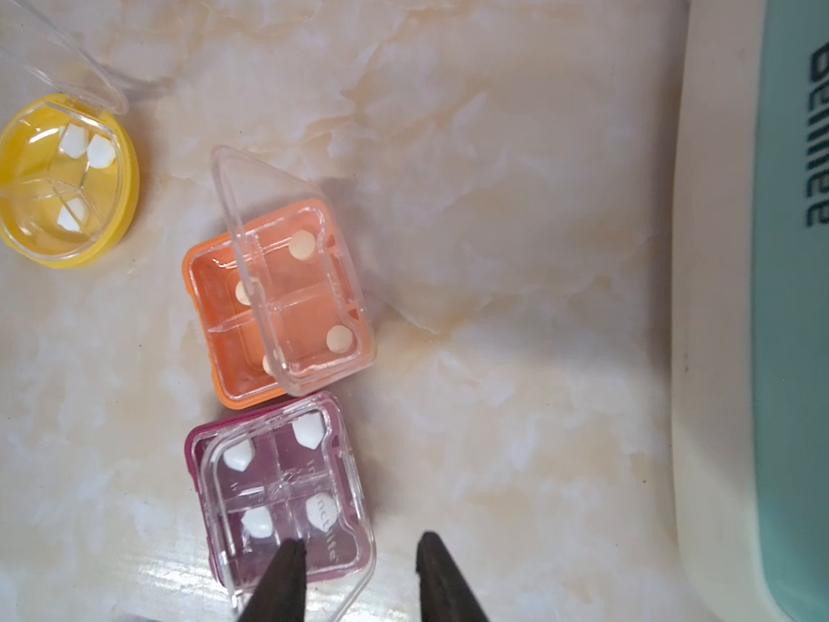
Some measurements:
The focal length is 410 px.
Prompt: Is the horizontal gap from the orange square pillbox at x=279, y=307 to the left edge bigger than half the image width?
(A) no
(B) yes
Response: A

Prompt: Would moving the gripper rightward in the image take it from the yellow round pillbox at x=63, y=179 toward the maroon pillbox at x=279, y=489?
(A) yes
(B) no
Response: A

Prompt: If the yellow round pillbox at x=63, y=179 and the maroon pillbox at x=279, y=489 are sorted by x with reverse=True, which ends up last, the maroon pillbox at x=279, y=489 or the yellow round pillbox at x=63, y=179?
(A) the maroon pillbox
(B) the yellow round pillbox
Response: B

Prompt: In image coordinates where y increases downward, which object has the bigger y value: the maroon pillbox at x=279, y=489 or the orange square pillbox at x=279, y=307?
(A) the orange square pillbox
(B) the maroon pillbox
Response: B

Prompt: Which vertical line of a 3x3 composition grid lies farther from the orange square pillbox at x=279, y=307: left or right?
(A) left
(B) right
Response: B

